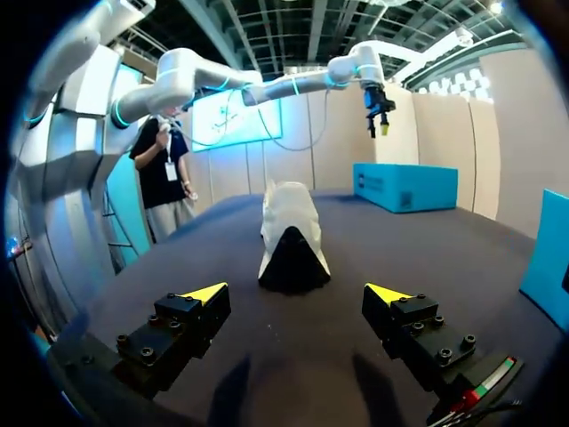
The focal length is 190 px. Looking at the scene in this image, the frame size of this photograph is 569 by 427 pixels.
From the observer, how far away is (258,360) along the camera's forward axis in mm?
121

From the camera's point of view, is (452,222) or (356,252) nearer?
(356,252)

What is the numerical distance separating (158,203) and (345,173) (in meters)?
1.720

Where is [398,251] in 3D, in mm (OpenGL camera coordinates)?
(173, -55, -282)

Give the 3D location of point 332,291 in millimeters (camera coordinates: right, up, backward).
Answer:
(43, -86, -209)

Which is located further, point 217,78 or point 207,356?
point 217,78

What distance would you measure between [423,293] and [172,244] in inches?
19.20

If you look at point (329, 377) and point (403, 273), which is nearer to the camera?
point (329, 377)

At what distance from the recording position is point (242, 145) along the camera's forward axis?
6.075 ft

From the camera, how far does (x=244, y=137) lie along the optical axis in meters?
1.693

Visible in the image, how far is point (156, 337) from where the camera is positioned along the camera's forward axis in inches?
1.88

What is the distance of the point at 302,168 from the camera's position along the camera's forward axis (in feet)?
6.650

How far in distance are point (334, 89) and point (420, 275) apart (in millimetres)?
760

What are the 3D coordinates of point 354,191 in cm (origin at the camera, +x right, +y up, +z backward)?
(25.9, 12.3, -81.4)

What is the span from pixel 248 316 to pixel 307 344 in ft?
0.232

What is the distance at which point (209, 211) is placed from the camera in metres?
0.678

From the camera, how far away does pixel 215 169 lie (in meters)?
1.900

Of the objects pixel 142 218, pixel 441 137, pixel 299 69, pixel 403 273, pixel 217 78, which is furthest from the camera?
pixel 299 69

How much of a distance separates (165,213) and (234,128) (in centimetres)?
111.3

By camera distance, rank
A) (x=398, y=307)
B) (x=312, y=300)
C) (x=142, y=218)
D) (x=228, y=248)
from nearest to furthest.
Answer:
(x=398, y=307)
(x=312, y=300)
(x=228, y=248)
(x=142, y=218)

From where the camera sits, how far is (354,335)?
0.140 m

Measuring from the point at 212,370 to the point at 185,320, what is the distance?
0.298ft

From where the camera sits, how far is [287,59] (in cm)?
481.2
